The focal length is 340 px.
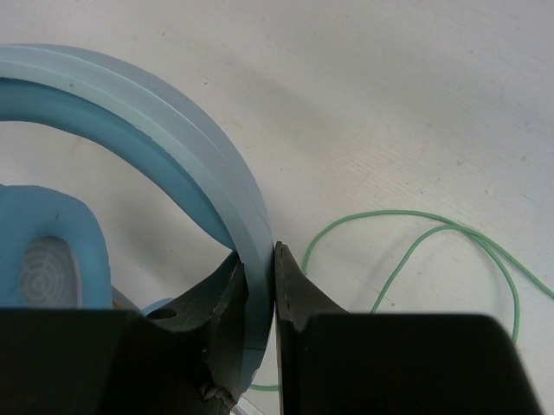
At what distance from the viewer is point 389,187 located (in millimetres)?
292

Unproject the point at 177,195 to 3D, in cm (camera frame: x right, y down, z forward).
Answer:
(-3.5, -0.6, 11.8)

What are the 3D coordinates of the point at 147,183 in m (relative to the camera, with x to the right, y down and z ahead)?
(-0.132, -0.029, 0.344)

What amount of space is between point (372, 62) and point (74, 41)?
317mm

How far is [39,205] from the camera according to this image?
0.185 m

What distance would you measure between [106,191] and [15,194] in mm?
186

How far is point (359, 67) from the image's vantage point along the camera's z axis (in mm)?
298

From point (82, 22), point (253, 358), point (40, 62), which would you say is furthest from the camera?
point (82, 22)

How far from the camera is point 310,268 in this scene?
30.7 centimetres

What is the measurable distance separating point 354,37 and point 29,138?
363 mm

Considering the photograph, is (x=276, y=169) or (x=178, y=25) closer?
(x=276, y=169)

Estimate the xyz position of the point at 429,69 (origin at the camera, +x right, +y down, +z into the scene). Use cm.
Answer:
(12.9, -12.1, 28.5)

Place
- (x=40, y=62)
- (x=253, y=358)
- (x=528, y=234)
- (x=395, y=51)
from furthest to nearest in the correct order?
(x=395, y=51), (x=528, y=234), (x=253, y=358), (x=40, y=62)

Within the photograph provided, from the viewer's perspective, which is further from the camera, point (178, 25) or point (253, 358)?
point (178, 25)

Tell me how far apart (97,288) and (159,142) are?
15.3 cm

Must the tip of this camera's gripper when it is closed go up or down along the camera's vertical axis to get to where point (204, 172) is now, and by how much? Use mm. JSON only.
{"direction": "up", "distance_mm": 29}

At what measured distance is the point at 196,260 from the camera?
33.2 cm

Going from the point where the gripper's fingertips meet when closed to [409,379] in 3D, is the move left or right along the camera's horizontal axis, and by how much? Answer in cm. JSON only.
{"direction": "right", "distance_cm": 1.8}

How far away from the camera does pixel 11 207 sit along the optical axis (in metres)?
0.169

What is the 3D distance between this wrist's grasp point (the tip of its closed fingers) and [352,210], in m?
0.167

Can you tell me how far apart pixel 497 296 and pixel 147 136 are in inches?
11.44

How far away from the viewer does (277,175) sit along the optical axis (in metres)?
0.314

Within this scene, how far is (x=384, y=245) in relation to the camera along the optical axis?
0.293 m

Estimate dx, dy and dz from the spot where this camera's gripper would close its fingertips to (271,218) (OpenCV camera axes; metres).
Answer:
(0.001, -0.011, 0.165)

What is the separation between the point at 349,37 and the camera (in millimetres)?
300

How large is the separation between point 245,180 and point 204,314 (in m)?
0.060

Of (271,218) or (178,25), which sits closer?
(271,218)
